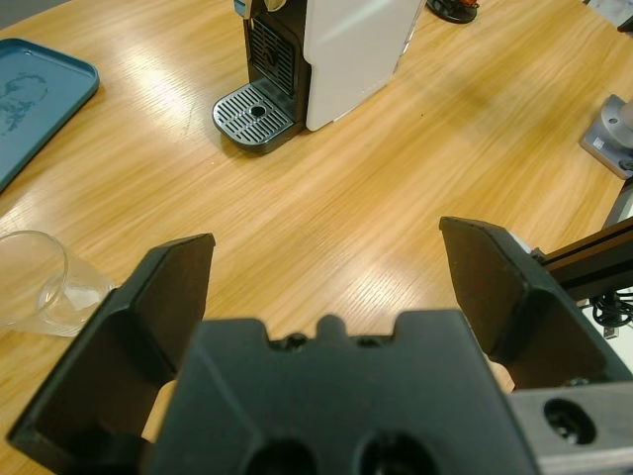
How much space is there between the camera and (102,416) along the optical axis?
0.07m

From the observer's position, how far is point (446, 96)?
18.48 inches

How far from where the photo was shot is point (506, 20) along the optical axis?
583mm

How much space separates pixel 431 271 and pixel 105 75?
0.49m

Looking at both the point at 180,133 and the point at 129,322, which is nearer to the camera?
the point at 129,322

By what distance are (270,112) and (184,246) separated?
1.070ft

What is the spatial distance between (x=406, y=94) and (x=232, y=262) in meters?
0.37

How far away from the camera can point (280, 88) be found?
1.125ft

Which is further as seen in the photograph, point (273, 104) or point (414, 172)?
point (414, 172)

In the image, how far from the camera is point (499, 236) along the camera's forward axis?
0.293 feet

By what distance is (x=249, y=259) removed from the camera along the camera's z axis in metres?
0.32

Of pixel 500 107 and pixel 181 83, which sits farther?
pixel 500 107

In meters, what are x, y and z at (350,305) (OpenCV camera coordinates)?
(0.030, 0.054, 0.323)

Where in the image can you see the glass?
(39, 282)

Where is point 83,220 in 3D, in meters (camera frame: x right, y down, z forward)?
(-0.254, -0.039, 0.309)

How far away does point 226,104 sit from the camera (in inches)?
14.21

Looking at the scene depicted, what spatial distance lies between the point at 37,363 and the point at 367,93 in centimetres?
49.2

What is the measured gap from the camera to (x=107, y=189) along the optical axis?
12.82 inches
